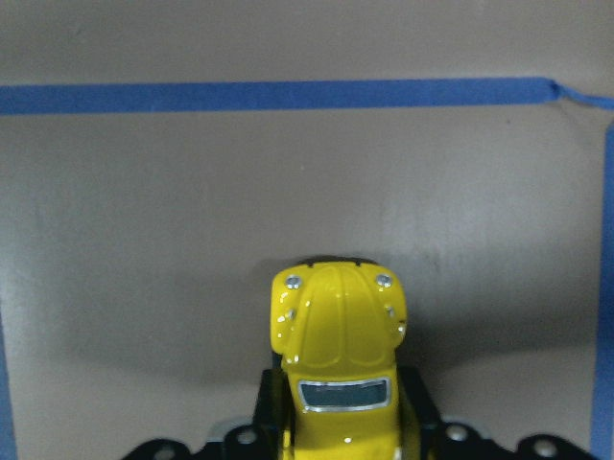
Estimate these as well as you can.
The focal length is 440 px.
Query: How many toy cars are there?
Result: Just one
Query: What's the distance to the glossy yellow beetle car at (336, 332) from the camera position? Give it in millimeters. Tell me briefly.
Result: Estimated at 145 millimeters.
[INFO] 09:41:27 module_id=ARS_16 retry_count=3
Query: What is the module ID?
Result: The module ID is ARS_16.
Query: Distance of the glossy yellow beetle car at (336, 332) relative to the spot at (289, 206)? Give it in millimeters. Tell me briefly.
Result: About 52 millimeters apart.
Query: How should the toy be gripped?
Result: Gently, by its two sides
Query: What's the distance from my viewpoint to the spot at (178, 126)? Give it in millimeters. Tell me briefly.
Result: 163 millimeters from the camera.
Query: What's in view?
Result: A yellow toy car, strips of blue tape on a grey surface, and the black gripper at the bottom edge.
